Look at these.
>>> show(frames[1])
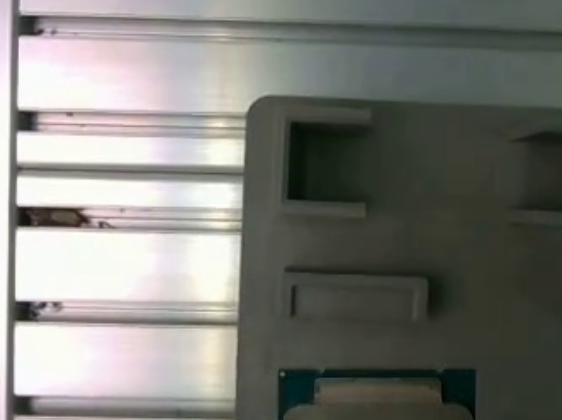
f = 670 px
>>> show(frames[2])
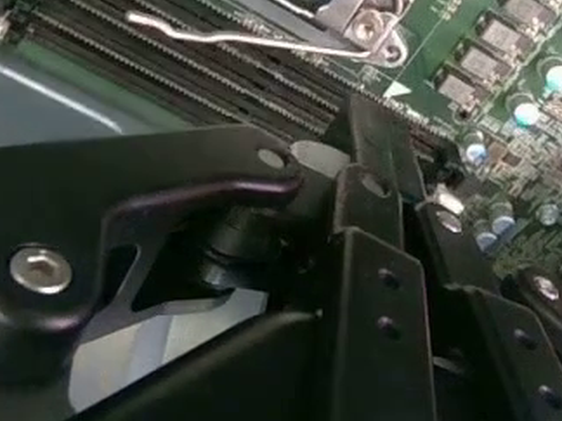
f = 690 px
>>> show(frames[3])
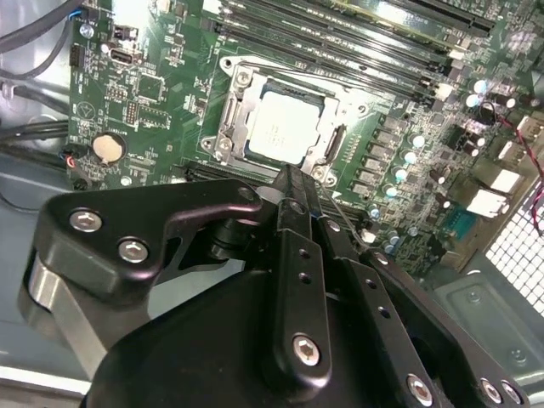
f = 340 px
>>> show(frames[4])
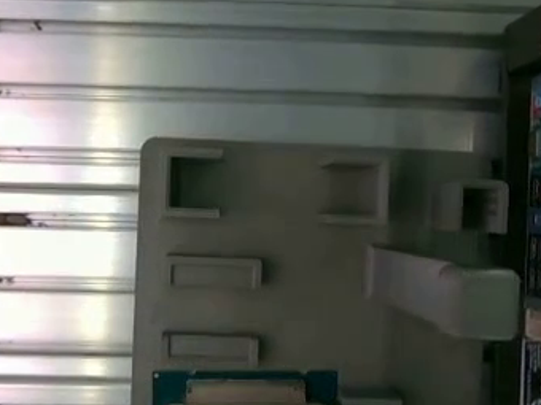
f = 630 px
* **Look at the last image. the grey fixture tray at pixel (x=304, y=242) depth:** 38.9 cm.
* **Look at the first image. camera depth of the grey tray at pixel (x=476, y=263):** 27.2 cm.
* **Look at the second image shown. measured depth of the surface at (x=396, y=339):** 8.3 cm.
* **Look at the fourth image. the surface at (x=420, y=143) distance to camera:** 40.4 cm.
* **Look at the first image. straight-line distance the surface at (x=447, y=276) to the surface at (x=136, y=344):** 13.3 cm.
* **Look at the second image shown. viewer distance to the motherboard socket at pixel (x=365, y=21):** 19.8 cm.
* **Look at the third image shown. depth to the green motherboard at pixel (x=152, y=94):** 22.7 cm.
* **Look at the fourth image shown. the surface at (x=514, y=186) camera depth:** 39.5 cm.
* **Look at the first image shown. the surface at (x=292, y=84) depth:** 28.0 cm.
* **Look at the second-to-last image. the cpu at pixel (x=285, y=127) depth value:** 22.9 cm.
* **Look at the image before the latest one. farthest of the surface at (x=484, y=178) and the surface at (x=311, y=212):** The surface at (x=484, y=178).
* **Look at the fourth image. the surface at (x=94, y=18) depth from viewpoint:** 37.9 cm.
